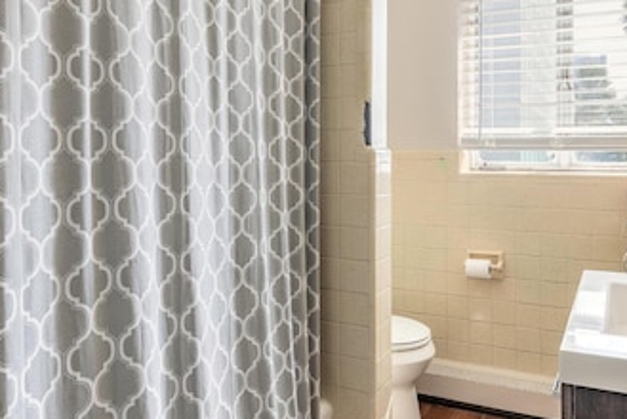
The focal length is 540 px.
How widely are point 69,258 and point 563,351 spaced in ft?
3.00

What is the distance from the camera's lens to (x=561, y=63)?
7.50ft

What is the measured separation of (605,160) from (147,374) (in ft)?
6.64

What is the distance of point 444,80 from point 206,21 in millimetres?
1551

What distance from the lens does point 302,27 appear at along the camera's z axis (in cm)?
164

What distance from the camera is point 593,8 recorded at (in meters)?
2.20

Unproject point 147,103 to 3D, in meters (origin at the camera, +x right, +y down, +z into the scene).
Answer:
(-0.34, -0.22, 1.12)

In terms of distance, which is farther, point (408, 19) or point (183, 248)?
point (408, 19)

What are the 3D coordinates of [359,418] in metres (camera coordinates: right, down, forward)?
(0.15, 0.66, 1.83)

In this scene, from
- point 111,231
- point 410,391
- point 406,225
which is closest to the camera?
point 111,231

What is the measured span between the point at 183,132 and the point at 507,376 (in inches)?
76.3

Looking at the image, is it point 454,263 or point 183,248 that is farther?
point 454,263

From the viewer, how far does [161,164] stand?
1178 millimetres

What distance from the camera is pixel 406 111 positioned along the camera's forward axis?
2.64 metres

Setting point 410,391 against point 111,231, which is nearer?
point 111,231

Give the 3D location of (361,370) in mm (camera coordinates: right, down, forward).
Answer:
(160, 510, 1808)

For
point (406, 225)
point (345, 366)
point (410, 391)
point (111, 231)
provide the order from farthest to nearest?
point (406, 225), point (410, 391), point (345, 366), point (111, 231)

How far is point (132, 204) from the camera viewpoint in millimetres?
1106

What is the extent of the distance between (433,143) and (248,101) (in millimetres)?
1384

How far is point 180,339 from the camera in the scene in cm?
126

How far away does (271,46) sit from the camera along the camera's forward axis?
5.00 feet

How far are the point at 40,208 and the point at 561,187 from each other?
2054 mm

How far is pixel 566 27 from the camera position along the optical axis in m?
2.26
